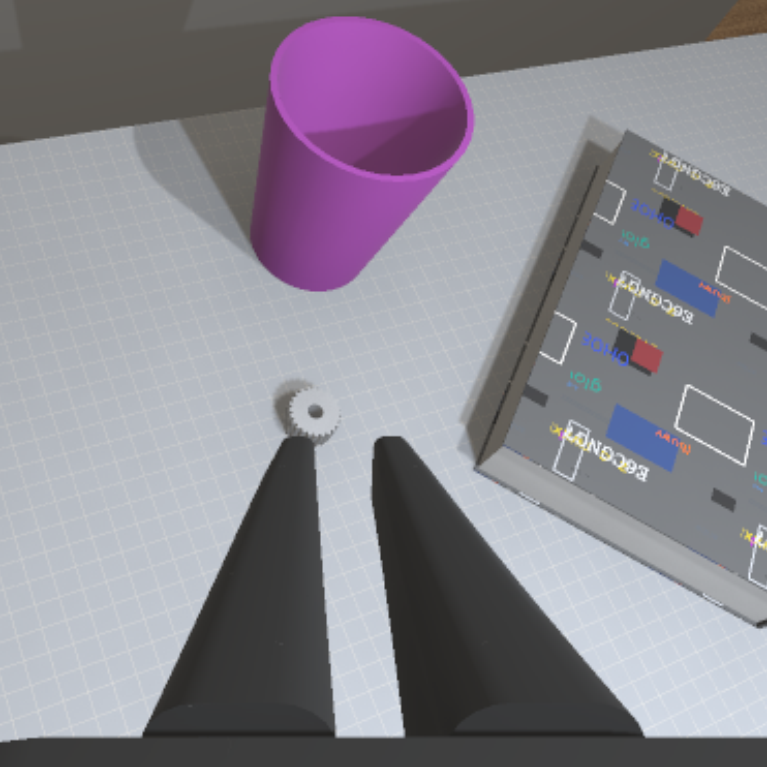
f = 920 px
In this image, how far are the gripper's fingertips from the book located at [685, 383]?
roughly 0.332 meters
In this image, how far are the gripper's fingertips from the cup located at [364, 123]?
roughly 0.307 meters
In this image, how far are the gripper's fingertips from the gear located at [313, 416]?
roughly 0.256 meters
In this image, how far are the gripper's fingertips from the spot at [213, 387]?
roughly 0.256 meters
